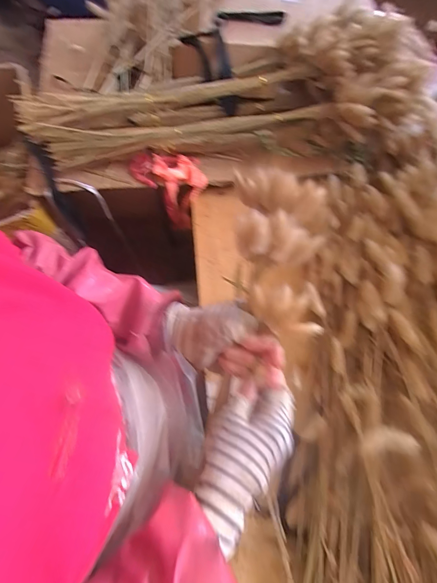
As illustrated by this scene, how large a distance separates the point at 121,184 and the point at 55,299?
290 millimetres

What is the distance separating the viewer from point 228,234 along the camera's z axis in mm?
499

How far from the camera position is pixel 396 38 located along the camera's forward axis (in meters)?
0.396

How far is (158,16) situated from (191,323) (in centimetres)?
62.8

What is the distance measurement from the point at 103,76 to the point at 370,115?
0.503m

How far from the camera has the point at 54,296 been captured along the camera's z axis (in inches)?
10.80

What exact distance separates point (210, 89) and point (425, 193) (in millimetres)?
361

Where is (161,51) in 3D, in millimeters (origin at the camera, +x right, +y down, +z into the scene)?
(-107, -454, 540)

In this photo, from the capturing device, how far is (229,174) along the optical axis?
50.9cm

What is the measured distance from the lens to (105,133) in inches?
18.04

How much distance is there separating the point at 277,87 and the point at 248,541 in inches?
26.75

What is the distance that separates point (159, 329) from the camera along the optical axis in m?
0.340

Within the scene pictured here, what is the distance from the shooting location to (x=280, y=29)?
19.51 inches

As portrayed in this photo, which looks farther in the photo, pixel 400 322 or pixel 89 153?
pixel 89 153

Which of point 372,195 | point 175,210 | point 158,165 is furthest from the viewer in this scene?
point 175,210

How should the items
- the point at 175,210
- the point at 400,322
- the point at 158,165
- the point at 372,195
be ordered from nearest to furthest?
the point at 400,322 < the point at 372,195 < the point at 158,165 < the point at 175,210

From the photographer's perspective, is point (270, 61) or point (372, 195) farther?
point (270, 61)

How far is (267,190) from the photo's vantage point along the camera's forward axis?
0.311 metres

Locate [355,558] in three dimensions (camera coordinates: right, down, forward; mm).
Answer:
(142, 274, 324)

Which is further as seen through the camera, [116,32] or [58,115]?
[116,32]

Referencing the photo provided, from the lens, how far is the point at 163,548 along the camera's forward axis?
0.239 m

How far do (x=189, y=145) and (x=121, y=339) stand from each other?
347 mm

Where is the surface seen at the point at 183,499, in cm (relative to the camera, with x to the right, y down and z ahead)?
(-2.8, 17.1, 26.2)
